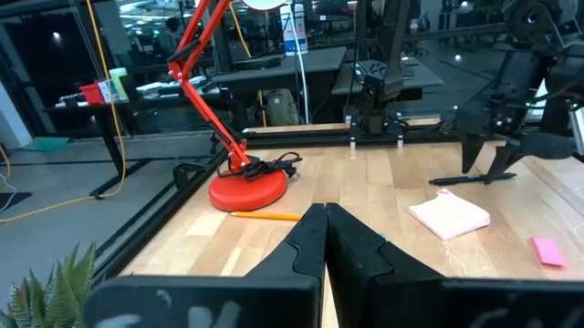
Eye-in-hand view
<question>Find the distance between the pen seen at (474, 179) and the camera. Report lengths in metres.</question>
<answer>approximately 0.507 metres</answer>
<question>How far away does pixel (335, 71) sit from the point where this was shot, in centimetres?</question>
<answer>approximately 103.0 centimetres</answer>
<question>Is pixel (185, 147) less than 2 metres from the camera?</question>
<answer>no</answer>
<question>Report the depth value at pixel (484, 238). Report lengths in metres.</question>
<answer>approximately 0.384 metres</answer>
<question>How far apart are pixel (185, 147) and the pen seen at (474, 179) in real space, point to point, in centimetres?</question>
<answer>approximately 337.9 centimetres</answer>
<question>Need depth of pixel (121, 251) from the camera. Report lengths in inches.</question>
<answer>approximately 16.7 inches</answer>
